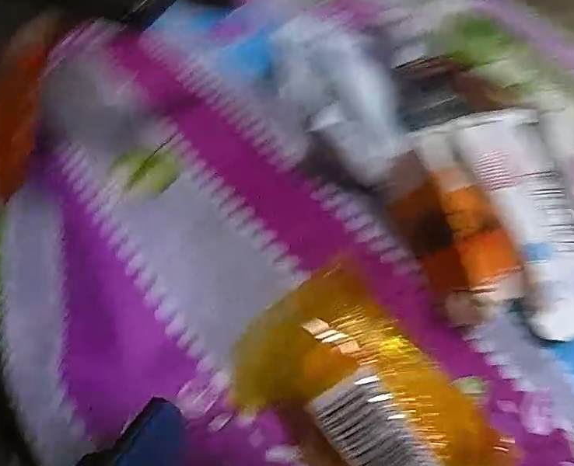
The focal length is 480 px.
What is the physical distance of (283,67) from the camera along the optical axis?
280mm

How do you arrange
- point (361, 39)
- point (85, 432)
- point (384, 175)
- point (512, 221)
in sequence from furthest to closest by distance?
1. point (361, 39)
2. point (384, 175)
3. point (512, 221)
4. point (85, 432)

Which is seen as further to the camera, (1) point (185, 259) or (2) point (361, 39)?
(2) point (361, 39)

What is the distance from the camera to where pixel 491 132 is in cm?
24.2

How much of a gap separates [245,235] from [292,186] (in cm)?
4.0

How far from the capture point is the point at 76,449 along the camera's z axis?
155 millimetres

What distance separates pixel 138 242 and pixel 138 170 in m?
0.047

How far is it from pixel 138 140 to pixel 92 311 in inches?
4.13

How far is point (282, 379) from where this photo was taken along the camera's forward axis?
165mm

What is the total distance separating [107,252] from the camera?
20.7 cm

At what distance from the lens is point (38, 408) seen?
0.537ft

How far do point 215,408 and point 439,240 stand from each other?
0.394ft

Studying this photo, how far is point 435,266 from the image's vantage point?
0.207 metres

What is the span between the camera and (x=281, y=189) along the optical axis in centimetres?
24.0

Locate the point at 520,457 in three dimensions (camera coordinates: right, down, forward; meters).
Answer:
(0.092, 0.092, 0.161)

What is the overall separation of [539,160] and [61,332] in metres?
0.250

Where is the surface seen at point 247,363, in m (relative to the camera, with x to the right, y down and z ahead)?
(-0.016, 0.050, 0.180)

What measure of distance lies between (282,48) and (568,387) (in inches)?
9.81

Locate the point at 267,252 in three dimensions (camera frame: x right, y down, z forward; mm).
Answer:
(-9, 8, 215)

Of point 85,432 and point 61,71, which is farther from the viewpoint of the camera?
point 61,71

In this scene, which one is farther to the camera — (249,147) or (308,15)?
(308,15)

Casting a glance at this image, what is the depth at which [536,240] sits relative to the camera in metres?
0.203

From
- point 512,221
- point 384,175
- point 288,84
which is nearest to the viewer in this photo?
point 512,221
